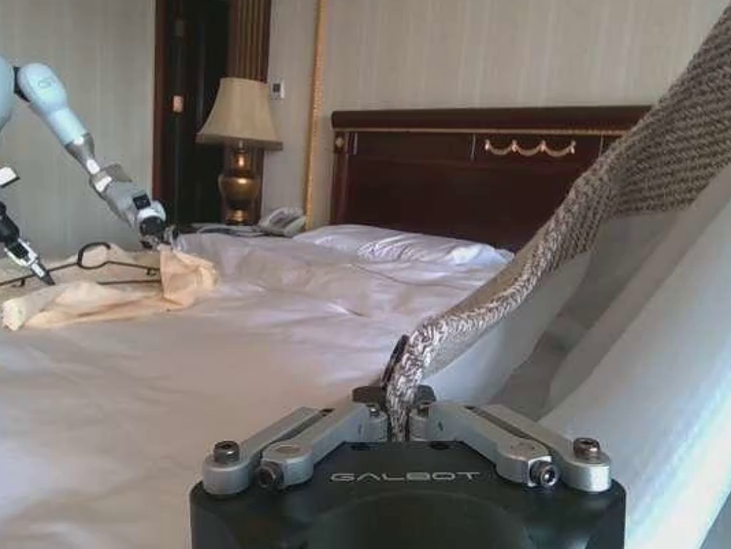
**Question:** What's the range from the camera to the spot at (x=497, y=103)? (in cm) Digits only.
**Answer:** 210.4

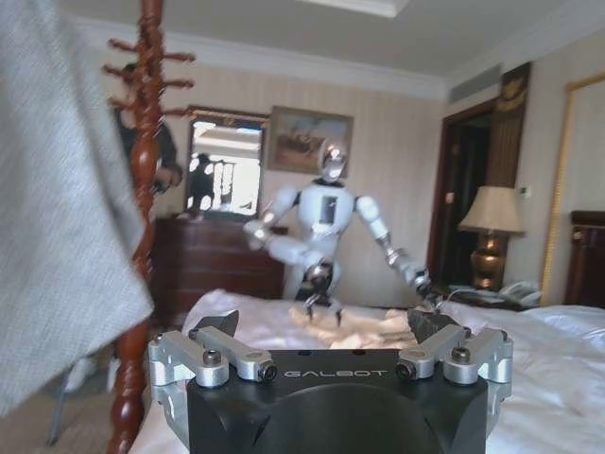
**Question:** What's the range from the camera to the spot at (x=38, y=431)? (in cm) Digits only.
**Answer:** 159.9

